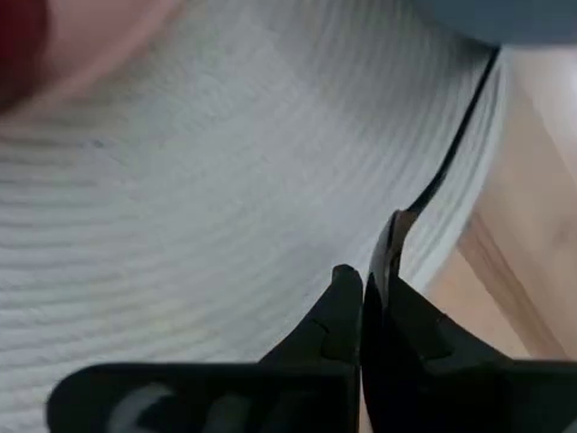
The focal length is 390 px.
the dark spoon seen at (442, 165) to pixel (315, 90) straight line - 7.0 centimetres
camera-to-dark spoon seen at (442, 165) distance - 17.2 centimetres
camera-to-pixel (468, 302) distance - 18.7 centimetres
